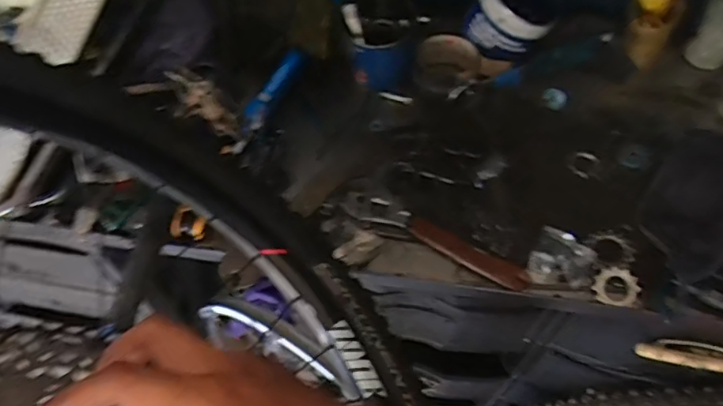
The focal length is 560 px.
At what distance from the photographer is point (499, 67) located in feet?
2.391

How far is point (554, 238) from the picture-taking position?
627mm

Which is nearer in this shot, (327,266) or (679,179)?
(327,266)

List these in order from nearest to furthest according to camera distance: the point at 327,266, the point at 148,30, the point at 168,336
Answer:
the point at 168,336 < the point at 327,266 < the point at 148,30

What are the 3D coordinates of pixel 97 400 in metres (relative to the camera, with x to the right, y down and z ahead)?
(-0.123, 0.092, 0.260)

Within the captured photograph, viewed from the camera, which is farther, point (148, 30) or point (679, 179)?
point (148, 30)

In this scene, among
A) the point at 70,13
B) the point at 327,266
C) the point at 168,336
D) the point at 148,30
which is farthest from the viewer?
the point at 148,30

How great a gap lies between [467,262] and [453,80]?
0.244 metres

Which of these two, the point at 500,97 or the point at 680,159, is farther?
the point at 500,97

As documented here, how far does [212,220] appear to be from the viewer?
21.60 inches

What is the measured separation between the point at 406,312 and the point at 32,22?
0.553 m

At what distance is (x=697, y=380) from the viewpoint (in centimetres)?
75.0

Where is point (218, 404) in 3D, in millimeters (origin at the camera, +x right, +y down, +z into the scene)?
(-68, 95, 263)

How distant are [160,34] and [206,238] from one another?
0.276 meters

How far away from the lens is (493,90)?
744 mm

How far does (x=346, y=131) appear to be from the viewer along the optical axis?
74.4 centimetres

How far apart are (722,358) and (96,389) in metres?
0.694

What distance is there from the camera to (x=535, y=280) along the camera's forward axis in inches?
23.85

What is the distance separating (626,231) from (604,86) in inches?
9.73

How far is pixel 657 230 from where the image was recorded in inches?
24.12

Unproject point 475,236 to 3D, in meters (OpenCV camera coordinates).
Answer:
(0.132, 0.039, 0.646)

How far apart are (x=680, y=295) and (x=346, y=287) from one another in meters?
0.359

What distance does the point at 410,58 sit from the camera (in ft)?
2.420
